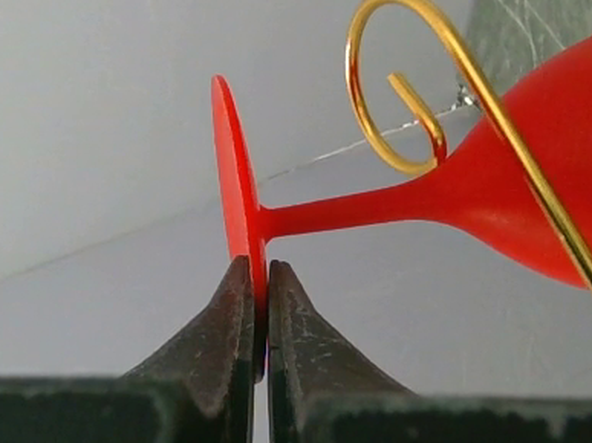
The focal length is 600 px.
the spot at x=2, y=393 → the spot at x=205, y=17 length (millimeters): 452
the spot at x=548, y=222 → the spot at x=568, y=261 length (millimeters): 13
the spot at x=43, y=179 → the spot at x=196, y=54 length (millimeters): 161
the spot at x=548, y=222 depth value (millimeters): 139
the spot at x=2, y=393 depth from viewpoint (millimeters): 34
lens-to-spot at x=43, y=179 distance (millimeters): 478
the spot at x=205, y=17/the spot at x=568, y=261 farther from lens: spot at x=205, y=17
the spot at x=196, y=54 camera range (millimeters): 469
